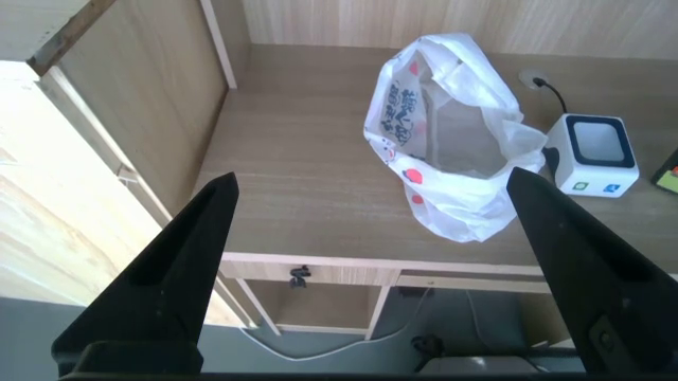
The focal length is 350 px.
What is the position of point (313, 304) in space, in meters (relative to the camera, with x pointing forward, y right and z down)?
(1.029, -0.073, 0.310)

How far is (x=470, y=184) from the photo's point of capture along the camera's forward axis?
0.424 meters

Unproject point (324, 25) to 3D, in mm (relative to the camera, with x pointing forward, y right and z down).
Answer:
(688, -26, -341)

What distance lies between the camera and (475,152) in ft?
1.867

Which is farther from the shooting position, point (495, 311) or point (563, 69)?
point (495, 311)

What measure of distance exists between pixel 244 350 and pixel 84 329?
3.662 ft

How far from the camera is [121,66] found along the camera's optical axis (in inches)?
15.11

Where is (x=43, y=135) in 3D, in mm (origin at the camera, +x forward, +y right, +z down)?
(358, -301, -65)

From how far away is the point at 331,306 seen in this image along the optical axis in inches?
40.47

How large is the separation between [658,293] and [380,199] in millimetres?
450

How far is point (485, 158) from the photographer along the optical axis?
1.844 ft

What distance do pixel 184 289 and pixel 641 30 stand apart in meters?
0.920

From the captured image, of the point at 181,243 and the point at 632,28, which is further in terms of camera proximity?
the point at 632,28

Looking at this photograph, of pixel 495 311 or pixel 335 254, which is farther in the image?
pixel 495 311

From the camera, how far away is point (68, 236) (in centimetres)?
58.1

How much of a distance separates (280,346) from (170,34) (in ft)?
2.985

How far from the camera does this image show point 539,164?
1.523 ft

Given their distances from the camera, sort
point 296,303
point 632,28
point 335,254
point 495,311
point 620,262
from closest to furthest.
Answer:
point 620,262, point 335,254, point 632,28, point 296,303, point 495,311

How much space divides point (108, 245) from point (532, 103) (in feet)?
2.603

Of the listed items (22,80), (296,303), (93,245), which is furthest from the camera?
(296,303)

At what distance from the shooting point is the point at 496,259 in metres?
0.474

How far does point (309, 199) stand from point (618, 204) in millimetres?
469

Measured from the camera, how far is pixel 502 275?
54.1cm
